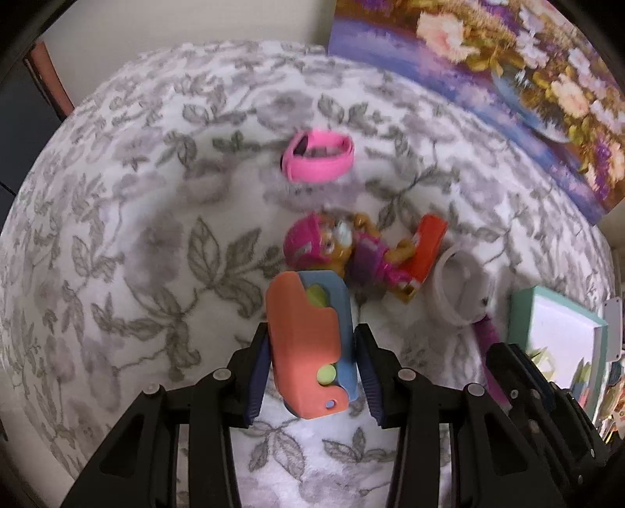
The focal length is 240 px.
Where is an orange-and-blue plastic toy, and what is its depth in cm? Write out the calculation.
Pixel: (309, 309)
Edges: (271, 348), (353, 339)
Apparent span = √((353 − 271)² + (348 − 339)²) = 82 px
Physical span ≈ 3.9 cm
Depth = focal length × physical span ÷ apparent span = 240 × 3.9 ÷ 82 = 11.4 cm
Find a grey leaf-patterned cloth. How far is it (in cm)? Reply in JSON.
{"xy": [146, 226], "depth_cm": 15.8}
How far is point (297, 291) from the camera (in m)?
0.105
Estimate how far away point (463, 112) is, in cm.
22.8
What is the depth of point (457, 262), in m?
0.166
